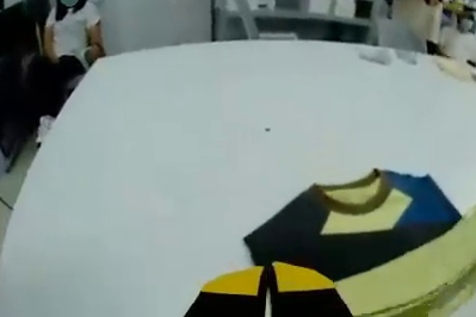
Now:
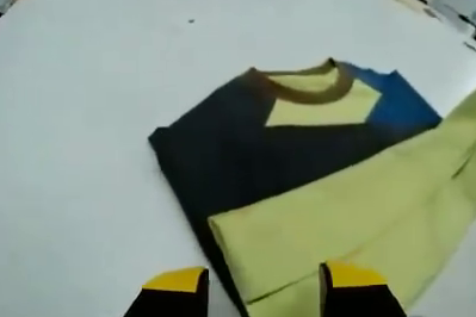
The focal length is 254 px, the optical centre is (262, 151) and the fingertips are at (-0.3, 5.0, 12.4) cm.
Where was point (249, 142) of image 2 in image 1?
[309, 246]
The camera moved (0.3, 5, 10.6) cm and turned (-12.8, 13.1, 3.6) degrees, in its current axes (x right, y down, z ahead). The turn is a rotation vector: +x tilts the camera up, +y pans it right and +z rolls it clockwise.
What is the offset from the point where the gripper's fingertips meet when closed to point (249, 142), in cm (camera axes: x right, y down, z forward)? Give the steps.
In image 1: (309, 246)
Lens distortion: too large to triangulate
Depth by eye ≈ 19.2 cm
Right of the camera = (x − centre x) × depth ÷ focal length = (249 − 262) × 19.2 ÷ 254 = -1.0 cm
Down from the camera = (y − centre y) × depth ÷ focal length = (142 − 151) × 19.2 ÷ 254 = -0.7 cm
Offset = (right, down, depth) − fingertips = (-1.0, -0.7, 19.2) − (-0.3, 5.0, 12.4) = (-0.7, -5.7, 6.8) cm
Would closing now pinch that exact spot? no
